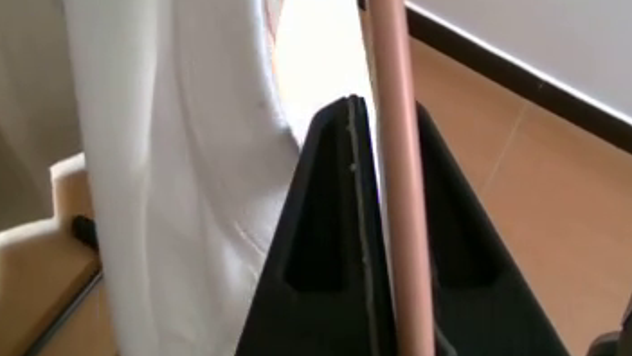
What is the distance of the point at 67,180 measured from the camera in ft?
4.241

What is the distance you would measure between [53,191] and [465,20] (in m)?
1.086

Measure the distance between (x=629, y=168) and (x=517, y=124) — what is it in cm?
30.7

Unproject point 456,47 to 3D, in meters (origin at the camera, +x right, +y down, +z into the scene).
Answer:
(0.386, -0.361, 1.591)

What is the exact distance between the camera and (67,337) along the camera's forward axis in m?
1.133

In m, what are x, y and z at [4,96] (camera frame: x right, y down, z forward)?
(-0.504, -0.133, 0.942)

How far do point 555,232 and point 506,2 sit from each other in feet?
1.879

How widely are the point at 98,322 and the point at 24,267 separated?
19.6 cm

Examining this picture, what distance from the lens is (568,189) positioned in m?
1.465

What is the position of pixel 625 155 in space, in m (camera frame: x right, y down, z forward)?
(0.822, -0.060, 1.537)

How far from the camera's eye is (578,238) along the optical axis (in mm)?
1401

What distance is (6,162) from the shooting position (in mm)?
1046

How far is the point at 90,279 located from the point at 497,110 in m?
1.085

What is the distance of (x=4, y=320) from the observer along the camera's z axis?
3.715 feet

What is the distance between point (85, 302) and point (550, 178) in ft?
3.666

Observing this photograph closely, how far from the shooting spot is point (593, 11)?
1.312m

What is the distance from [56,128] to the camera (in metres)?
1.085

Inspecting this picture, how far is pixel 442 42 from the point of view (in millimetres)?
1603
